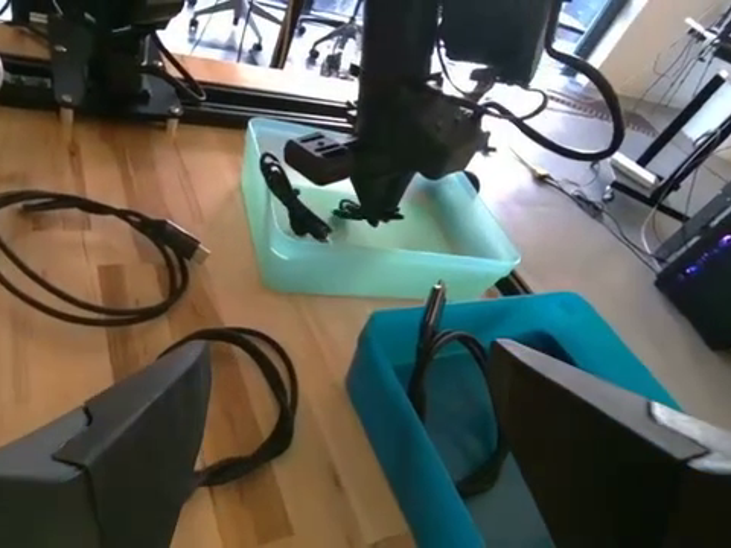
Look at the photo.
Query: Which side would I find the light teal bin near (309, 271) on relative to my fingers, left or right?
(A) right
(B) left
Result: B
Query: Say how far the tool tip is from the blue bin near (550, 320).
(A) 70.8cm
(B) 115.8cm
(C) 43.4cm
Result: C
Query: Along the gripper's axis, how far is the light teal bin near (309, 271) ahead of the jaws?
(A) 29.5cm
(B) 15.0cm
Result: A
